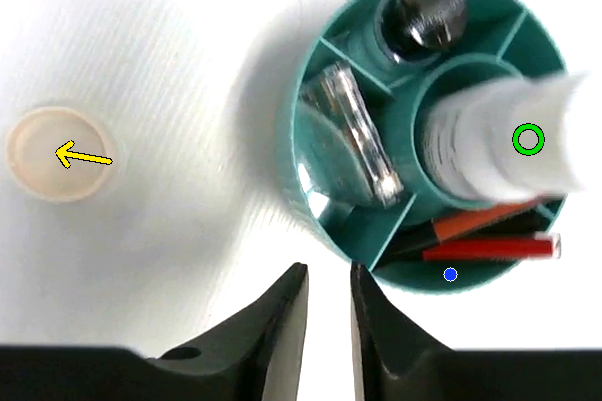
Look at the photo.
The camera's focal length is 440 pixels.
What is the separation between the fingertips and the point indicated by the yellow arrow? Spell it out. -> eighteen centimetres
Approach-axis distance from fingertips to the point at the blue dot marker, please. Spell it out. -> four centimetres
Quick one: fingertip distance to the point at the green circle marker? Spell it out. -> seven centimetres
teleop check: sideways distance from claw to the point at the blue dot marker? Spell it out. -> six centimetres to the right
